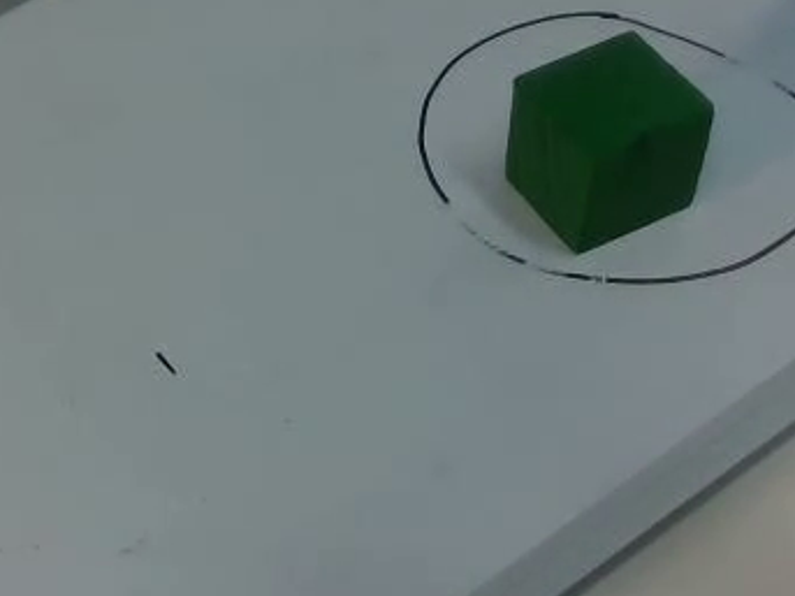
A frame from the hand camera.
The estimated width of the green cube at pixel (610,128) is 7.3 centimetres.
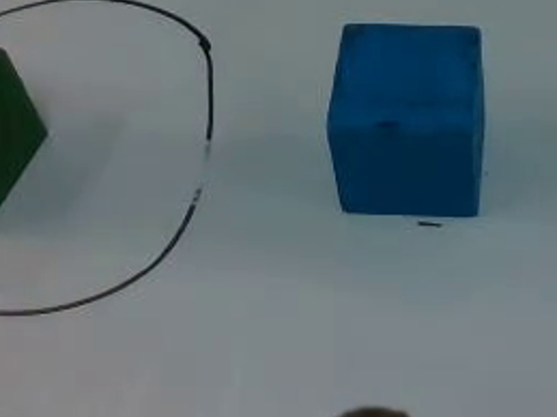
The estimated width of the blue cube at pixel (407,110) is 5.1 centimetres.
